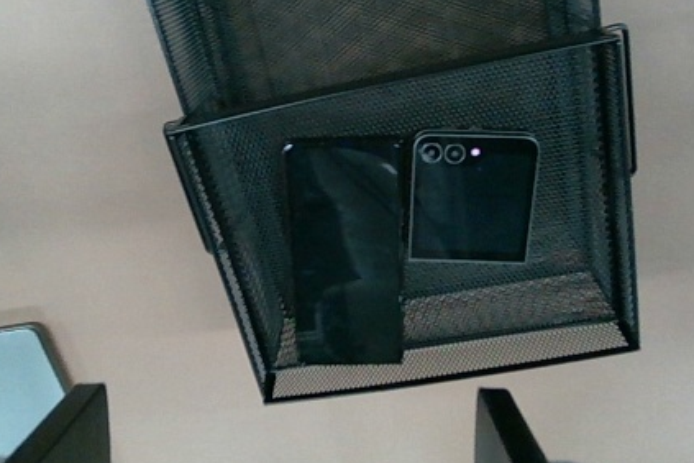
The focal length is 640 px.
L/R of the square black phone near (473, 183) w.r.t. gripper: right
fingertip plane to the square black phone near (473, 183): 0.208 meters
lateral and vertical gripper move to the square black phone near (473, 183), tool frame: 0.090 meters right and 0.030 meters up
